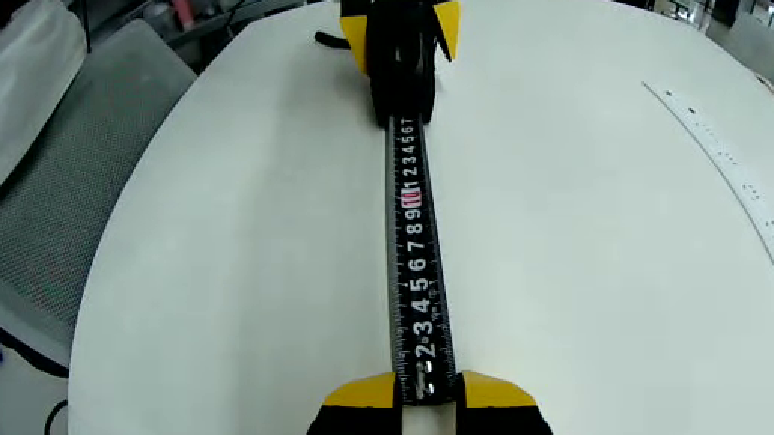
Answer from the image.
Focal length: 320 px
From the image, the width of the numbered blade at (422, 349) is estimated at 2.3 centimeters.
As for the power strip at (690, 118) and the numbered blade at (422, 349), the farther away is the power strip.
